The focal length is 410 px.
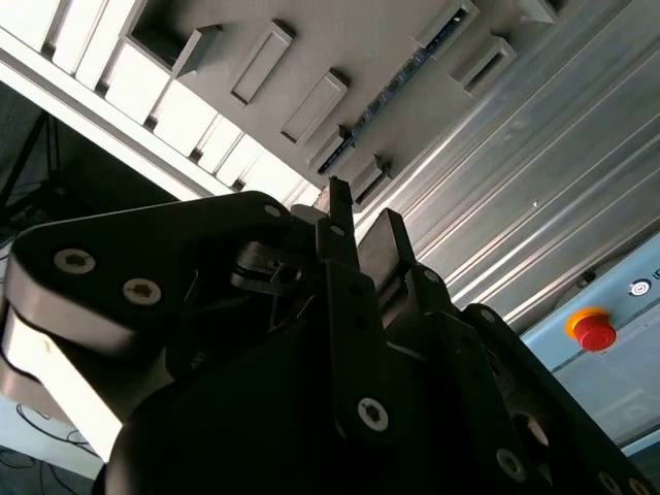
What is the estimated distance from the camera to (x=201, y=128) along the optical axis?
311 mm

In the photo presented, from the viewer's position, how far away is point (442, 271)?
37.1cm

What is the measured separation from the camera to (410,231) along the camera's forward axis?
13.80 inches

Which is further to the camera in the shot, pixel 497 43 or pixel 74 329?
pixel 497 43

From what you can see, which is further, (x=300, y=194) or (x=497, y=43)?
(x=300, y=194)

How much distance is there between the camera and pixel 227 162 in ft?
1.063

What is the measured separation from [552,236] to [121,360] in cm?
35.9

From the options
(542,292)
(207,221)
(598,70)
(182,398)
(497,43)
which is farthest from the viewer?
(542,292)

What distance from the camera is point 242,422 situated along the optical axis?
2.52 inches

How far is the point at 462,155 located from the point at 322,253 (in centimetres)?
23.9

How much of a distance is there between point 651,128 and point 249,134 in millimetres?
297

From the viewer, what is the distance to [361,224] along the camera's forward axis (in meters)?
0.349

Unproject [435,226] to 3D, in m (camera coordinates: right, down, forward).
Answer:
(0.091, -0.015, 0.347)

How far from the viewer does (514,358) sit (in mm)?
109

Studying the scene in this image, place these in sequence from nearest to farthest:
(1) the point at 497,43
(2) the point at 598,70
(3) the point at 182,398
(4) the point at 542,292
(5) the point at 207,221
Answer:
(3) the point at 182,398 → (5) the point at 207,221 → (1) the point at 497,43 → (2) the point at 598,70 → (4) the point at 542,292

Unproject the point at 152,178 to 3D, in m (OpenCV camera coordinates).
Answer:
(-0.144, -0.053, 0.332)

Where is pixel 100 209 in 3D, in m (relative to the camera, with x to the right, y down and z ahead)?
(-0.723, -0.108, 1.284)

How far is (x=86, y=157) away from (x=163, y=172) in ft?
3.471

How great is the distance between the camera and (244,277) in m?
0.107

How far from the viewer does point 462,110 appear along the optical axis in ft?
0.957

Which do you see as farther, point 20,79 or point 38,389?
point 20,79

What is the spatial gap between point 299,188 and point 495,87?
0.533 ft

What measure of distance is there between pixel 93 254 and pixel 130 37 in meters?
0.217
